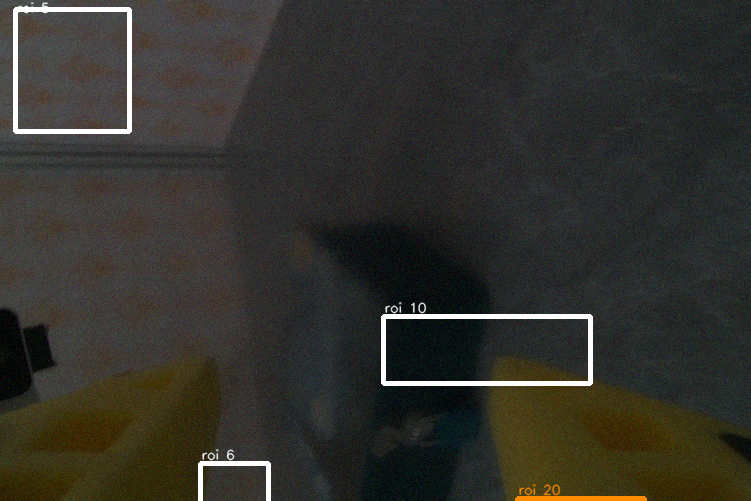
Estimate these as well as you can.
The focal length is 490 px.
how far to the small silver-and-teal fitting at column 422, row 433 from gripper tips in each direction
right 4.0 cm / down 17.7 cm / forward 12.6 cm
